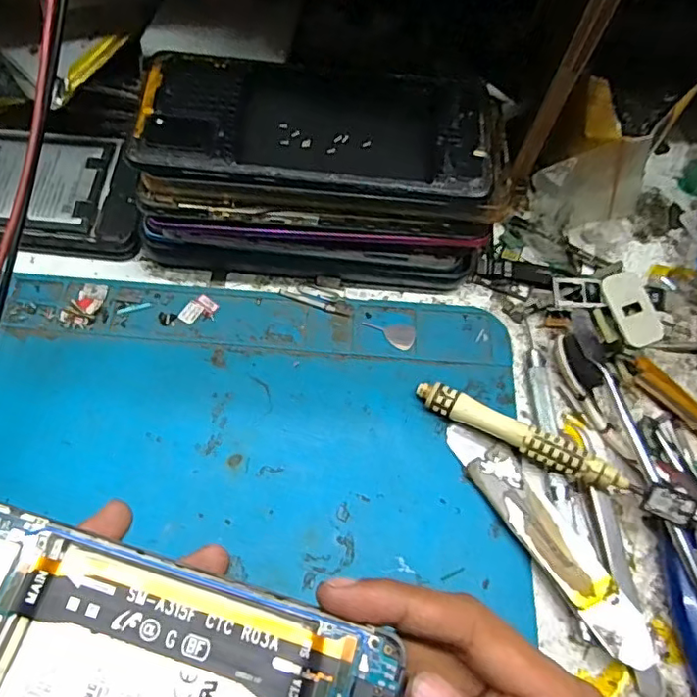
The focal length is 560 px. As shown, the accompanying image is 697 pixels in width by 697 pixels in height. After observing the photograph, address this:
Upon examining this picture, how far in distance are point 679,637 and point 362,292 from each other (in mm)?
205

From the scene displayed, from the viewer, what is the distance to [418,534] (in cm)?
24.5

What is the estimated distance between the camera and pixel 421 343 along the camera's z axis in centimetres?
29.2

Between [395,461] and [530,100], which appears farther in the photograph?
[530,100]

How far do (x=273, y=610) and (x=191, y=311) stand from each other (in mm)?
178

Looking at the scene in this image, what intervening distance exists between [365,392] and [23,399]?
0.17 meters

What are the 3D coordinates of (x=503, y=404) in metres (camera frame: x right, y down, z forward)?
(0.072, 0.029, 0.282)

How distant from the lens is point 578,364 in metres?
0.28

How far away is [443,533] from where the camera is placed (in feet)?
0.81

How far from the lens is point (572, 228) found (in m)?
0.34

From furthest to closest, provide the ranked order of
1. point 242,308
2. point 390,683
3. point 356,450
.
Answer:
point 242,308 → point 356,450 → point 390,683

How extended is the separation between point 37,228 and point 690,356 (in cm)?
34.1

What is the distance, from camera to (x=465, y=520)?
250 millimetres

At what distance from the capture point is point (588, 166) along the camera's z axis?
0.32 m

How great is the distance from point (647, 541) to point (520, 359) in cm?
9.8

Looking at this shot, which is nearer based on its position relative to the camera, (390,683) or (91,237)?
(390,683)

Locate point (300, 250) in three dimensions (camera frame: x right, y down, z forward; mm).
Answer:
(-25, -47, 282)

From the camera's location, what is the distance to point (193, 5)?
30.1cm

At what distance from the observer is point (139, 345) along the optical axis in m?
0.28

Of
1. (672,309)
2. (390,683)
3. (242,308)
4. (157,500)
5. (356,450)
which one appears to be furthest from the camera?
(672,309)

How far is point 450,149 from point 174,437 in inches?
6.96

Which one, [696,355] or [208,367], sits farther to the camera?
[696,355]

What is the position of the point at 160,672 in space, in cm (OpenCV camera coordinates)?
(-5.0, 8.6, 13.6)
